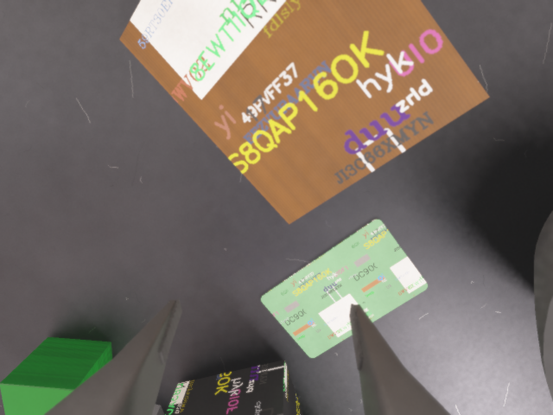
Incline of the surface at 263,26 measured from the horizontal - 24 degrees
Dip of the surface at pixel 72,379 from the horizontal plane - 90 degrees
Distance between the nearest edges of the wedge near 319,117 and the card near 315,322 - 2.7 cm
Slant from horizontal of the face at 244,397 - 90 degrees
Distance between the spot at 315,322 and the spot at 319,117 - 12.5 cm
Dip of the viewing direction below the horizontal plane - 74 degrees
